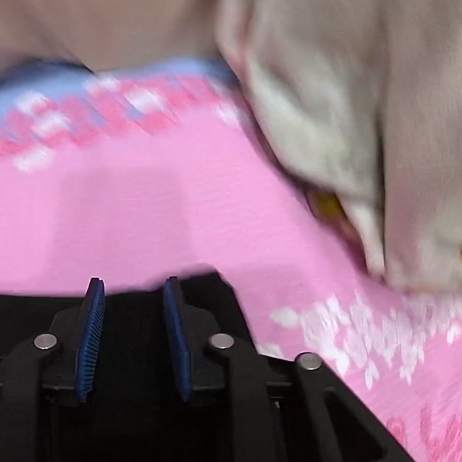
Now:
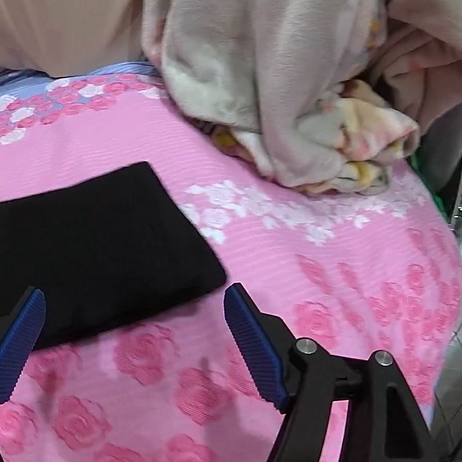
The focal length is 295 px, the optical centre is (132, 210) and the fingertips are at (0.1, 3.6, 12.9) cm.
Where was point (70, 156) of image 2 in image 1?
[108, 214]
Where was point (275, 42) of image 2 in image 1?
[432, 83]
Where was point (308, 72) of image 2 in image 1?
out of view
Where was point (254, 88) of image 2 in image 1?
[378, 136]
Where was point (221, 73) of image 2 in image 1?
[337, 106]
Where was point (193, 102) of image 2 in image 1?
[293, 145]
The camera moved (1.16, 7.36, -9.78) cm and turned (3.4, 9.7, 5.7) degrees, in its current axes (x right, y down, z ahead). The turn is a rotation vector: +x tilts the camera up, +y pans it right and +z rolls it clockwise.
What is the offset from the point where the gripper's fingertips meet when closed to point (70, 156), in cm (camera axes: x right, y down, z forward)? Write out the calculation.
Match in image 1: (108, 214)
Lens distortion: small
Without the rotation = (108, 214) rotated by (-3.4, -9.7, -5.7) degrees = (58, 237)
Shift in y = 237 − 156 = 81 px
Pixels from centre = 237 − 210 = 27 px
Depth = (focal length × move down − pixels from centre × move ahead) ÷ shift = (295 × 7.36 − 27 × (-9.78)) ÷ 81 = (2171.2 − (-264.06)) ÷ 81 = 2435.26 ÷ 81 = 30.1 cm
Right of the camera ≈ -6.5 cm
Down from the camera ≈ -5.6 cm
Offset = (right, down, depth) − fingertips = (-6.5, -5.6, 30.1) − (0.1, 3.6, 12.9) = (-6.6, -9.2, 17.2) cm
Between the fingers? no
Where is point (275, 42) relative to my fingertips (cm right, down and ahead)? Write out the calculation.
Match in image 1: (432, 83)
Lens distortion: too large to triangulate
Depth ≈ 20.4 cm
Right of the camera ≈ 12.4 cm
Down from the camera ≈ -14.6 cm
Offset = (right, down, depth) − fingertips = (12.4, -14.6, 20.4) − (0.1, 3.6, 12.9) = (12.3, -18.2, 7.5) cm
Between the fingers? no
